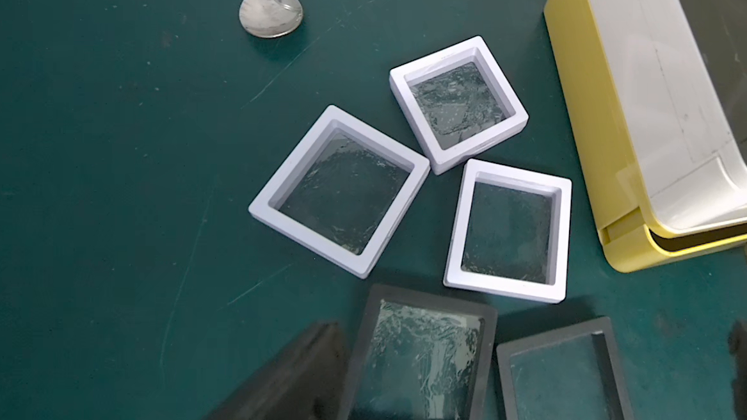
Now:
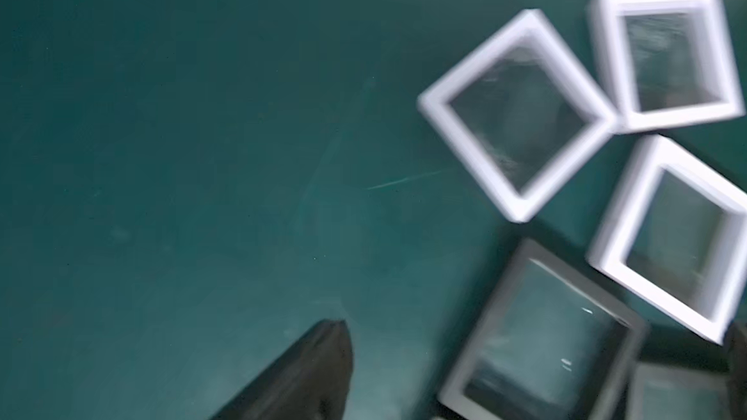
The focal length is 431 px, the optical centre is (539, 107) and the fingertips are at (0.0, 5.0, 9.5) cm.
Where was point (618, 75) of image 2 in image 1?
[419, 127]
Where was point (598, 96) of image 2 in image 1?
[408, 151]
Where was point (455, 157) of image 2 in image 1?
[297, 247]
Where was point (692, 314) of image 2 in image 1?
[536, 286]
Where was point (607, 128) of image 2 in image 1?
[422, 172]
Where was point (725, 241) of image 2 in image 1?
[552, 219]
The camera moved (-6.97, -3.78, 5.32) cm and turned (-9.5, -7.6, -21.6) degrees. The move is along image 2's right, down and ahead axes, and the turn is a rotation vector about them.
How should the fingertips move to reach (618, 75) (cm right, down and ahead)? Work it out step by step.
In image 1: (419, 127)
Lens distortion: small
Corrected for the turn = (419, 127) rotated by (9.5, 7.6, 21.6) degrees = (491, 23)
Shift in x = 491 - 618 = -127 px
Pixels from centre = 491 - 539 = -48 px
Depth = (focal length · move right - pixels from centre · move ahead) / shift = (431 · (-6.97) - (-48) · 5.32) / (-127) = (-3004.07 - (-255.36)) / (-127) = -2748.71 / (-127) = 21.6 cm
Right of the camera = (x - centre x) · depth / focal length = (618 - 539) · 21.6 / 431 = 4.0 cm
Down from the camera = (y - centre y) · depth / focal length = (75 - 107) · 21.6 / 431 = -1.6 cm
Offset = (right, down, depth) - fingertips = (4.0, -1.6, 21.6) - (0.0, 5.0, 9.5) = (4.0, -6.6, 12.1) cm
Between the fingers? no
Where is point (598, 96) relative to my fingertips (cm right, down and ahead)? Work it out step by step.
In image 1: (408, 151)
Lens distortion: small
Corrected for the turn = (408, 151) rotated by (9.5, 7.6, 21.6) degrees = (473, 41)
Shift in x = 473 - 598 = -125 px
Pixels from centre = 473 - 539 = -66 px
Depth = (focal length · move right - pixels from centre · move ahead) / shift = (431 · (-6.97) - (-66) · 5.32) / (-125) = (-3004.07 - (-351.12)) / (-125) = -2652.95 / (-125) = 21.2 cm
Right of the camera = (x - centre x) · depth / focal length = (598 - 539) · 21.2 / 431 = 2.9 cm
Down from the camera = (y - centre y) · depth / focal length = (96 - 107) · 21.2 / 431 = -0.5 cm
Offset = (right, down, depth) - fingertips = (2.9, -0.5, 21.2) - (0.0, 5.0, 9.5) = (2.9, -5.5, 11.7) cm
Between the fingers? no
